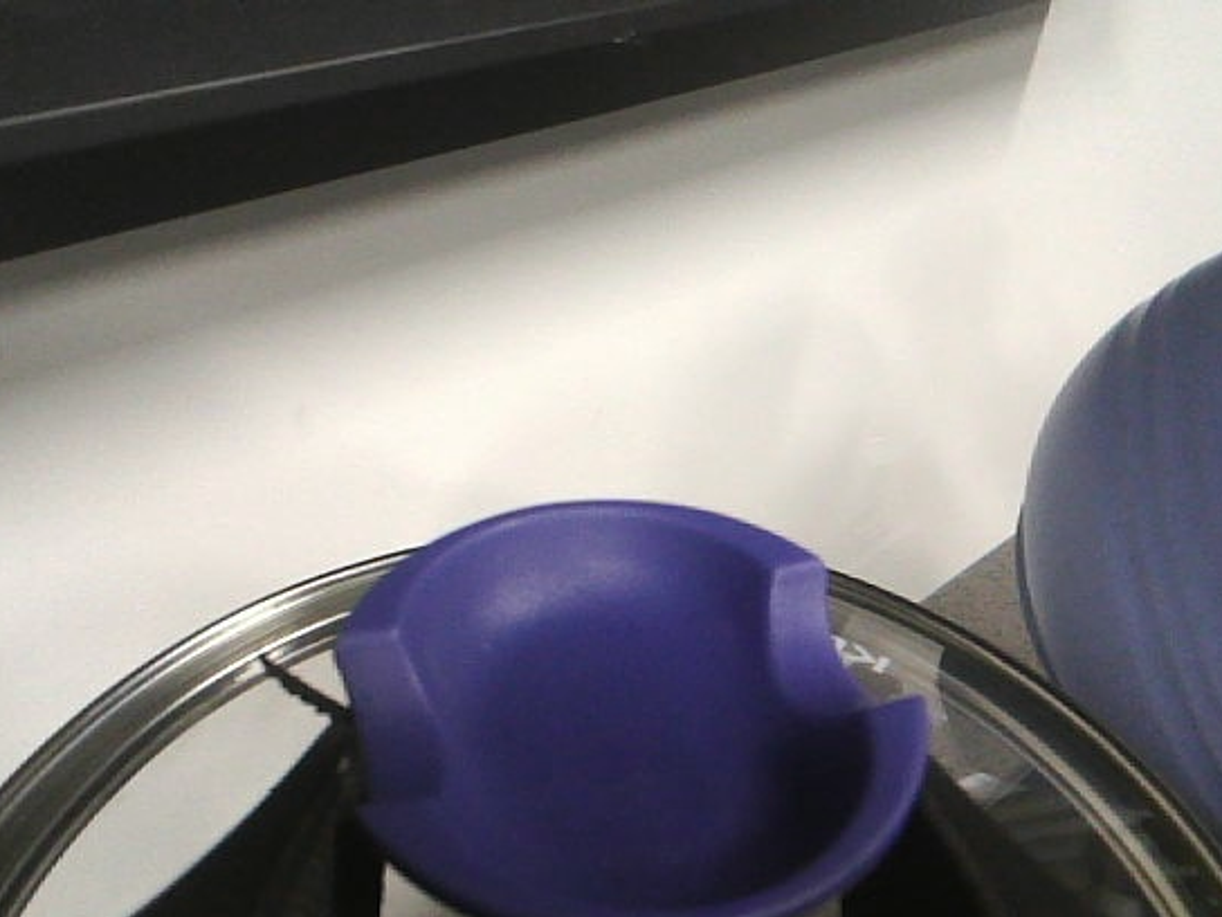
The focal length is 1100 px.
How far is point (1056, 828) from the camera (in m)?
0.170
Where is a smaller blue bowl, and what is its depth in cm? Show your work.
Pixel: (627, 751)
Edge pixels: (368, 766), (858, 688)
Size in the image = √((858 − 368)² + (766 − 688)²) = 496 px
True size ≈ 4.8 cm
Distance = focal length × true size ÷ size in the image = 1100 × 4.8 ÷ 496 = 10.6 cm
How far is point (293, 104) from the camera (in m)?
0.195
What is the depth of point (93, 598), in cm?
27.3
